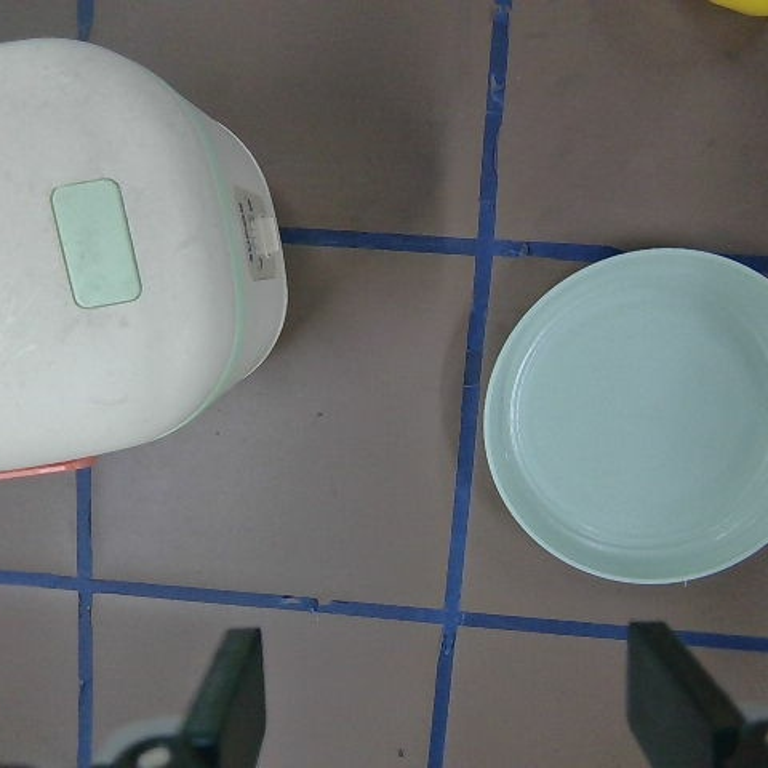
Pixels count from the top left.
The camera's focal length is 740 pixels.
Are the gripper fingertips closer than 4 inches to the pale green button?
no
